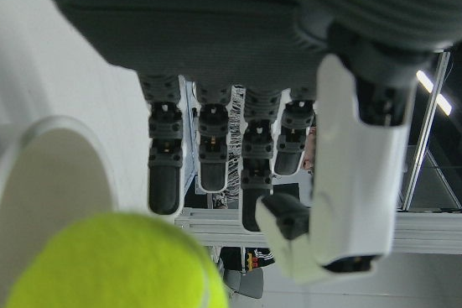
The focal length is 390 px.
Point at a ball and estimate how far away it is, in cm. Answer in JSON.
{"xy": [120, 303], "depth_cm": 10.3}
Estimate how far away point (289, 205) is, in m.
0.114
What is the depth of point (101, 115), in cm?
37.9
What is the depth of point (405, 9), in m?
0.058
